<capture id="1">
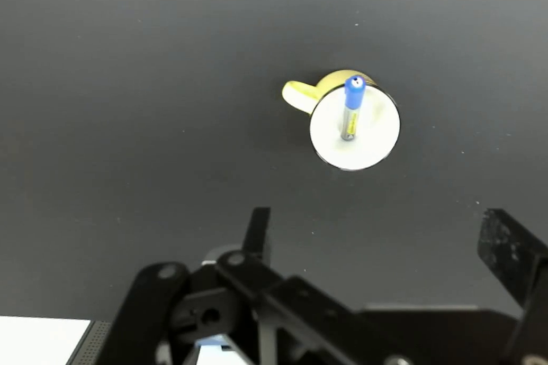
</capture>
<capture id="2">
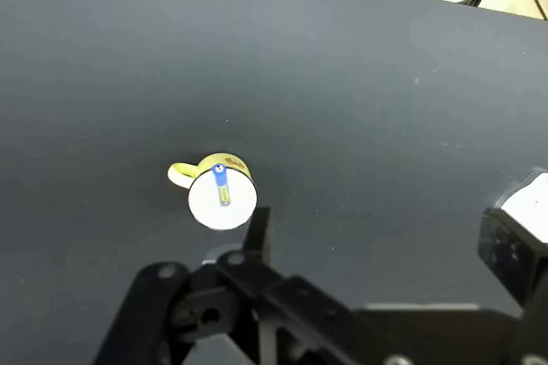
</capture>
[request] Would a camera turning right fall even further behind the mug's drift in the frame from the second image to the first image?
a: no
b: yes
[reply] a
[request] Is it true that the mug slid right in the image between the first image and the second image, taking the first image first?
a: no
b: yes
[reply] a
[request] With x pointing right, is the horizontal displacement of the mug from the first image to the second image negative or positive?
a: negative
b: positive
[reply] a
